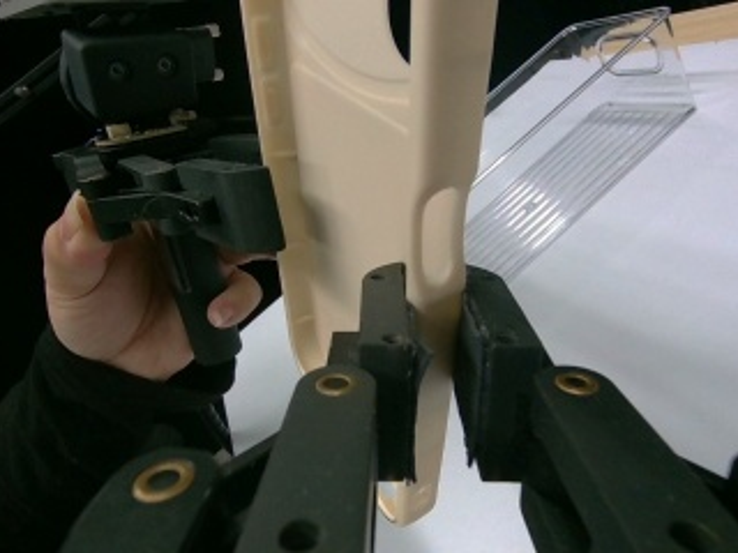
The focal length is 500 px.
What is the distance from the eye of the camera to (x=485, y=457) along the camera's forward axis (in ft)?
0.248

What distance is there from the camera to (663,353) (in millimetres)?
226

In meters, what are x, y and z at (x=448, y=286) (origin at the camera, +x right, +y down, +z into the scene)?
(0.013, 0.002, 0.079)

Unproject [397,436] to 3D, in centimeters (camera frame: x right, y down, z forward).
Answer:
(0.4, 2.4, 7.4)

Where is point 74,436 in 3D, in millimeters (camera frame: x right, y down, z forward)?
(-163, 89, 283)

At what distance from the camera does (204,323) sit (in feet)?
0.771

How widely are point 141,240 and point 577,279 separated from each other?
0.773ft

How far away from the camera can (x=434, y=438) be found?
98 millimetres

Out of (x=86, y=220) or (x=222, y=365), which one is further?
(x=222, y=365)

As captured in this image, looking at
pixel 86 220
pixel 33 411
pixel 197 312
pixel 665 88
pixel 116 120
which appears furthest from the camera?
pixel 665 88

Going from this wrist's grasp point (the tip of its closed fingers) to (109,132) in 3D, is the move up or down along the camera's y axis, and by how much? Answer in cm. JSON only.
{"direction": "up", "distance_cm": 6.6}

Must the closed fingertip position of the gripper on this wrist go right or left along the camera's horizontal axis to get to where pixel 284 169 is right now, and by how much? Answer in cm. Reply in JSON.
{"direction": "left", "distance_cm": 3.5}

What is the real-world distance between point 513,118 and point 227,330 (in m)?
0.390

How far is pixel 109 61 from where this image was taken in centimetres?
20.0

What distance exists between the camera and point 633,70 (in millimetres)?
365

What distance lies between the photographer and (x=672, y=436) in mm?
198

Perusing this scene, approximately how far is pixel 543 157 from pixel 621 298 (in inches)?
7.51

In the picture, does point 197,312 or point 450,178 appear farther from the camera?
point 197,312

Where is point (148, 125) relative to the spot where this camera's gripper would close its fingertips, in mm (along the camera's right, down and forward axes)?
(-108, -72, 108)

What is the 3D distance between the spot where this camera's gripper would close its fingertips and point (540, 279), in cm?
22.2

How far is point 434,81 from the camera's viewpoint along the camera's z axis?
6.3cm

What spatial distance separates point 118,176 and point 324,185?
102mm

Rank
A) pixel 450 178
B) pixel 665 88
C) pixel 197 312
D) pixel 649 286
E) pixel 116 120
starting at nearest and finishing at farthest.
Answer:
pixel 450 178
pixel 116 120
pixel 197 312
pixel 649 286
pixel 665 88

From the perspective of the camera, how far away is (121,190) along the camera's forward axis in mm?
168

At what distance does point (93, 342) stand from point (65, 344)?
18 mm
